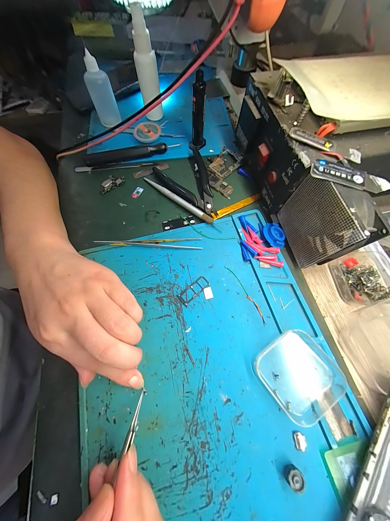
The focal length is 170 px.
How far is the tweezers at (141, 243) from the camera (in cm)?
21.6
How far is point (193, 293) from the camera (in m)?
0.196
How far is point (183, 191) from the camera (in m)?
0.247
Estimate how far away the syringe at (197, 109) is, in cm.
24.2
